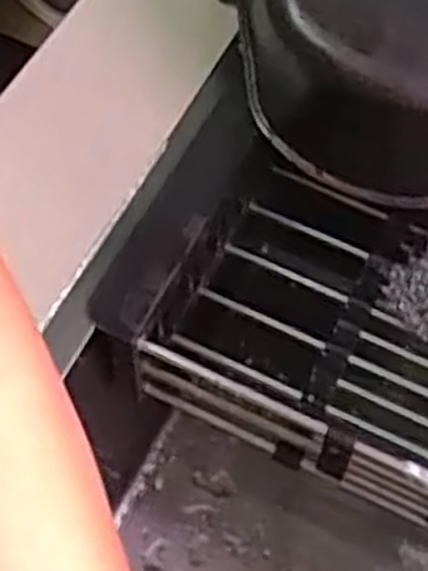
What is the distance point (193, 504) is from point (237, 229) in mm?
194

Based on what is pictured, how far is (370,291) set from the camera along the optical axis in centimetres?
58.7

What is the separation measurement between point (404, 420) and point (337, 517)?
13.1cm

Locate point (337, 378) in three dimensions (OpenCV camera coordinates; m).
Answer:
(0.075, 0.056, 0.564)

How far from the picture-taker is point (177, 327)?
579 millimetres

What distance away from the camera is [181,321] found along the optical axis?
22.87 inches

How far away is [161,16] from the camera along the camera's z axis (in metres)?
0.670

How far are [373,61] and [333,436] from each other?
191 mm

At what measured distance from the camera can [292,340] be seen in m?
0.577

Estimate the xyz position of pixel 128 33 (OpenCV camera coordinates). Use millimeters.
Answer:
(-62, -183, 671)

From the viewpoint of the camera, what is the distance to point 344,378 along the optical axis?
56.4 cm

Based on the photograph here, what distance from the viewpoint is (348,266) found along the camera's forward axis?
1.968 feet

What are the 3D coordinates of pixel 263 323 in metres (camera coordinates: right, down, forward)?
(0.031, 0.023, 0.584)

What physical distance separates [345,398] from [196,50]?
0.284 metres

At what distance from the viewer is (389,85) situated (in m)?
0.457

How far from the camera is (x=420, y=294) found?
1.834 ft
